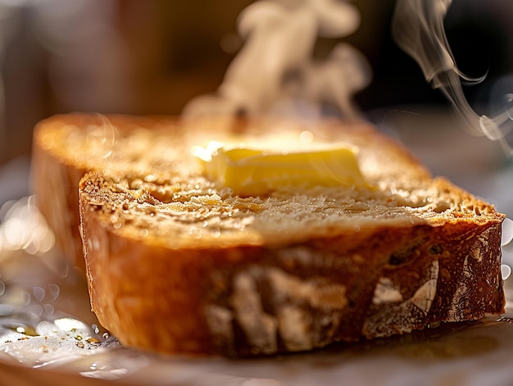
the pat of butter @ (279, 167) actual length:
1.5 inches
